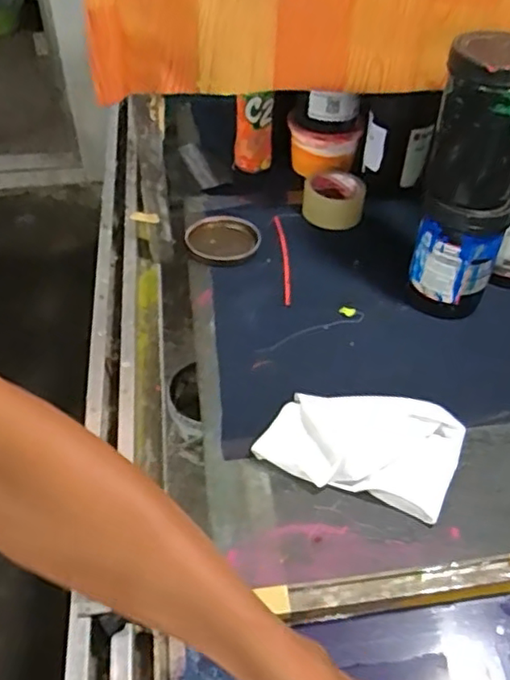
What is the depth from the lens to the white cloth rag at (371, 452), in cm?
69.4
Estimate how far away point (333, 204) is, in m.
1.015
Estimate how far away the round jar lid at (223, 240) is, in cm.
95.5
